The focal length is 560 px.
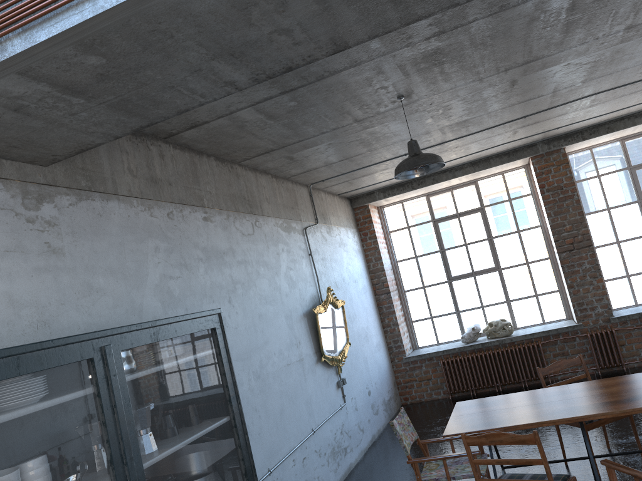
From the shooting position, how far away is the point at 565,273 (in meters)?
9.19

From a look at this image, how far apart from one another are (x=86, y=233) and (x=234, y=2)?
2.17 metres

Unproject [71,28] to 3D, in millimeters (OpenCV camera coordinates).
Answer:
(-964, -819, 2145)

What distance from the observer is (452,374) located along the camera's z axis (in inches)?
376

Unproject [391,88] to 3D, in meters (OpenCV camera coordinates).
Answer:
(0.64, -1.38, 5.05)

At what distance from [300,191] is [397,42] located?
4022mm

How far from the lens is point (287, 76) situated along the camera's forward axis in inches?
167

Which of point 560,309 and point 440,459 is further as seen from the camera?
point 560,309

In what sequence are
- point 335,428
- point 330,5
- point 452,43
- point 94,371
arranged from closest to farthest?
1. point 330,5
2. point 94,371
3. point 452,43
4. point 335,428

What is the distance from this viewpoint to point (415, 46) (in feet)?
14.0

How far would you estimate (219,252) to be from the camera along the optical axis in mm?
5363

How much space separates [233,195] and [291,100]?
61.4 inches

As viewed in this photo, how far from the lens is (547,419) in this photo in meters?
4.27

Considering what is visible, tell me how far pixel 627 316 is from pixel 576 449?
3702 millimetres

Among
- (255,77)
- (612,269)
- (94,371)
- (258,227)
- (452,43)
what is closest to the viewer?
(94,371)

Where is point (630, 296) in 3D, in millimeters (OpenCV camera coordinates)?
(5317, 964, 9555)

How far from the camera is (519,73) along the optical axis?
549cm

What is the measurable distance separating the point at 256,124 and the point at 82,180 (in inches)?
71.0

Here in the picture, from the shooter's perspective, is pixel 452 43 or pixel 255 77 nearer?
pixel 255 77

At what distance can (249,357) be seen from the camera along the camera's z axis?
17.6 ft

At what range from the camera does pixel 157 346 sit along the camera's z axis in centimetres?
326

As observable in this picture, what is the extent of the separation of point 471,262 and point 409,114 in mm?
5128

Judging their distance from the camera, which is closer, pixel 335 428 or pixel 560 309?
pixel 335 428
